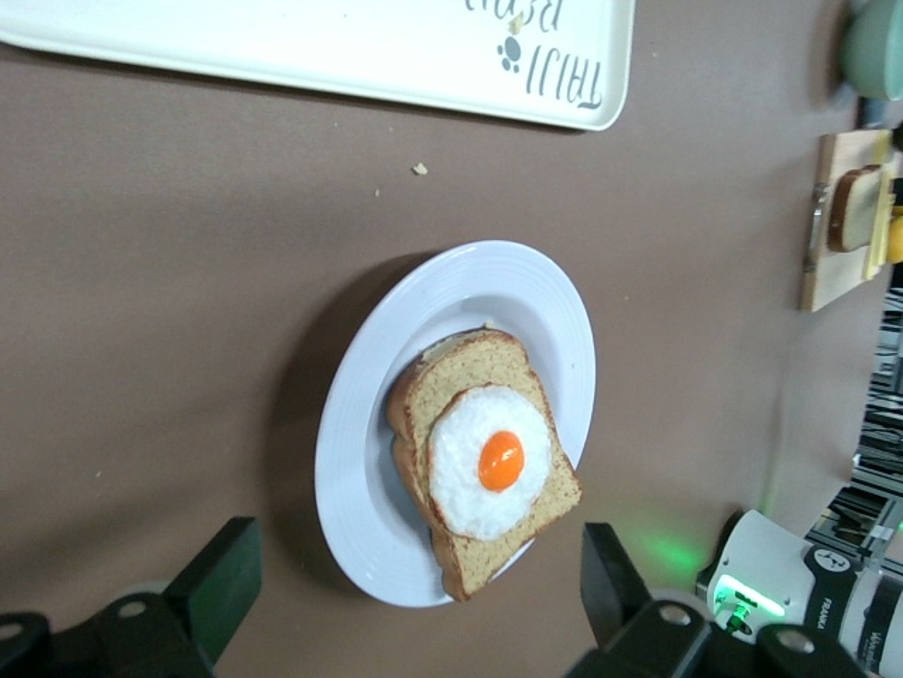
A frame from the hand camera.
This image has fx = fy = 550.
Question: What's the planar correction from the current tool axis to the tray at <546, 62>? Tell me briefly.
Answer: Go 6.7cm to the right and 22.3cm up.

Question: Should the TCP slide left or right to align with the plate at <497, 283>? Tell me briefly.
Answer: Measured against the claw, the plate at <497, 283> lies right.

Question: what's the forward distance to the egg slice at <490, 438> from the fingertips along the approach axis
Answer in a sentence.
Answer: Measured along the approach axis, the fingertips are short of the egg slice at <490, 438> by 15.1cm.

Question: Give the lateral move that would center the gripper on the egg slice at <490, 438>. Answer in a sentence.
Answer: Seen from the wrist camera, the egg slice at <490, 438> is offset from the fingertips by 3.0cm to the right.

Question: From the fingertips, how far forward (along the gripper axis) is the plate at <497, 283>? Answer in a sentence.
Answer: The forward offset of the plate at <497, 283> from the gripper's fingertips along the approach axis is 15.5cm.

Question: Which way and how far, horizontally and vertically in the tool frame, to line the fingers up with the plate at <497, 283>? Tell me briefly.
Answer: Move 3.4cm to the right and 8.4cm up.

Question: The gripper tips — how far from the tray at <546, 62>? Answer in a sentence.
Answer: The Euclidean distance from the gripper fingertips to the tray at <546, 62> is 30.6cm.

